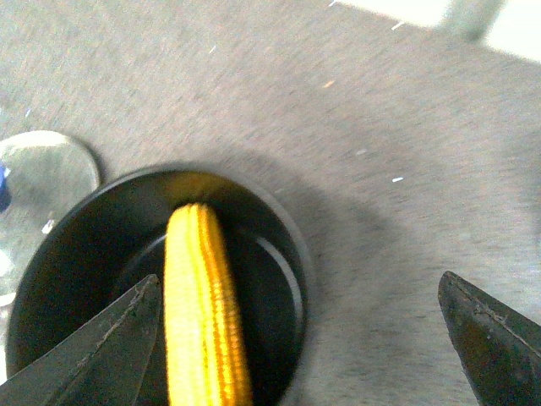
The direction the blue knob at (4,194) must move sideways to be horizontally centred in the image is right.
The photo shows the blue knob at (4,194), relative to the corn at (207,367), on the left.
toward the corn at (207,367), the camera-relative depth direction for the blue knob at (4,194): closer
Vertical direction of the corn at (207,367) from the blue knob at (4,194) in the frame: down
